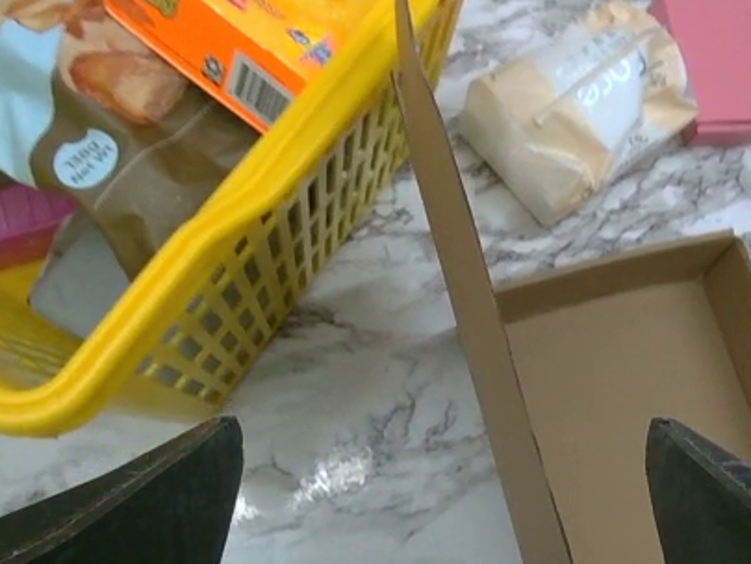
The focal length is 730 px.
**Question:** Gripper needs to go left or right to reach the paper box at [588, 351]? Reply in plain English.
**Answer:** To line up with the paper box at [588, 351], the gripper must shift right.

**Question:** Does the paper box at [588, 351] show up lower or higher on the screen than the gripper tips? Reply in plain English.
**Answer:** The paper box at [588, 351] is higher in the shot.

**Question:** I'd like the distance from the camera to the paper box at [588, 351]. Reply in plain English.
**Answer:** Measured from the camera, the paper box at [588, 351] is 49.5 cm away.

